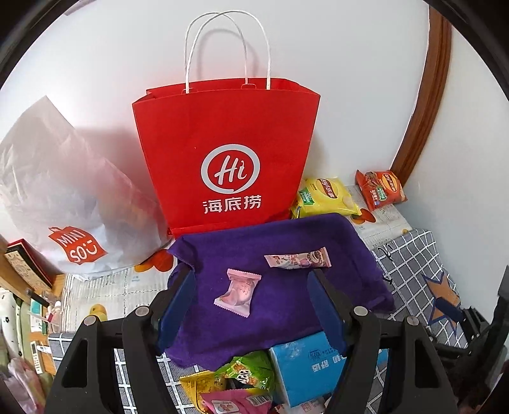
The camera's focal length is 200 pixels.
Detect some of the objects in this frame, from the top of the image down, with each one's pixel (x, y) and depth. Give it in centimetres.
1. red paper bag: [219, 154]; 24.4 cm
2. red chip bag: [379, 189]; 45.6 cm
3. yellow chip bag: [318, 196]; 40.9 cm
4. pink wrapped snack: [319, 258]; 33.3 cm
5. pink wrapped snack: [237, 299]; 27.0 cm
6. purple cloth: [209, 335]; 23.8 cm
7. blue tissue pack: [307, 368]; 17.5 cm
8. green snack bag: [254, 368]; 17.3 cm

